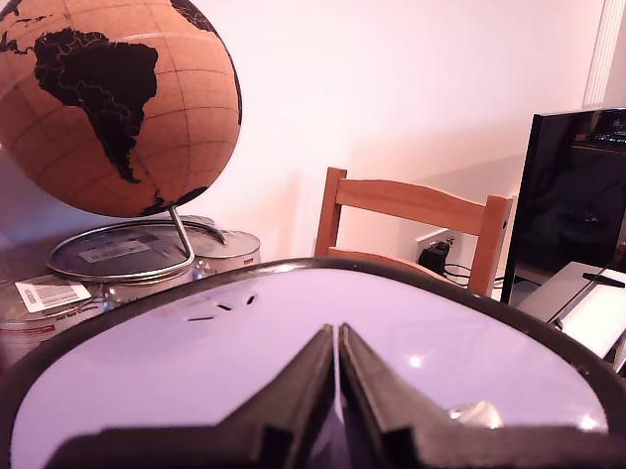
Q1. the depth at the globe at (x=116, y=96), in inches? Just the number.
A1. 14.9

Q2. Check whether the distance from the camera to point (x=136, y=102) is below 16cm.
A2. no

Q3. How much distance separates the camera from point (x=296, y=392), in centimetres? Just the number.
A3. 9.1

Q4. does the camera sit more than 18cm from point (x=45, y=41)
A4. yes

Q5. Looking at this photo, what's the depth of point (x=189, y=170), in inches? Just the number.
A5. 17.5

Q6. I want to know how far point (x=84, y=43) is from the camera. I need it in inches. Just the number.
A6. 14.3

